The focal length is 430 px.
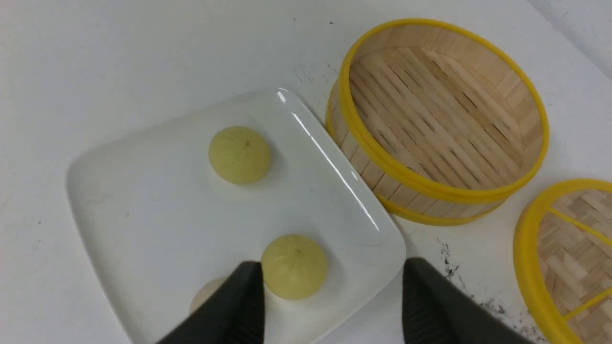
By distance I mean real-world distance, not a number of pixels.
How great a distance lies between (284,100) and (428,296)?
38.1cm

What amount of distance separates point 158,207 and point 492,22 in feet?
1.707

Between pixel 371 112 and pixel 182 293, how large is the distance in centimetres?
25.4

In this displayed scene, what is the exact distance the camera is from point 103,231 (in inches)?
14.24

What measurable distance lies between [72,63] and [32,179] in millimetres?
135

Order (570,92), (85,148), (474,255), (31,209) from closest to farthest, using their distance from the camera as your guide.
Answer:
(31,209)
(85,148)
(474,255)
(570,92)

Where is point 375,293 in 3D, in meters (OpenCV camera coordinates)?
(0.053, 0.100, 0.382)

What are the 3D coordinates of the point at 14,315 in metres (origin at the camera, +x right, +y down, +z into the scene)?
(-0.222, 0.100, 0.320)

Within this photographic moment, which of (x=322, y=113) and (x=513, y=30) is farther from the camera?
(x=513, y=30)

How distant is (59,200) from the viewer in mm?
369

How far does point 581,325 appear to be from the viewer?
39.2 centimetres

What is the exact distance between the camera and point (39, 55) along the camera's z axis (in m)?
0.436

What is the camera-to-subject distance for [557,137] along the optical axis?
1.758 feet

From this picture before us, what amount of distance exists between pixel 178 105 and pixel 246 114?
0.070 metres

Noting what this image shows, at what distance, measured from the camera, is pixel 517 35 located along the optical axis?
61.9 centimetres

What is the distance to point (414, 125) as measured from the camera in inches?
17.97

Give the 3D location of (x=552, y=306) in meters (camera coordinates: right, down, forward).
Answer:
(0.217, 0.115, 0.398)

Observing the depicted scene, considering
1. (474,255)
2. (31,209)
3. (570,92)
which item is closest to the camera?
(31,209)

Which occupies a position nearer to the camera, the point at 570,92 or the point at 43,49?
the point at 43,49

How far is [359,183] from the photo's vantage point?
0.420m

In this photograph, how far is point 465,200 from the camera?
0.391m

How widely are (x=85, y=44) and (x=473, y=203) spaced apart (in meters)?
0.421
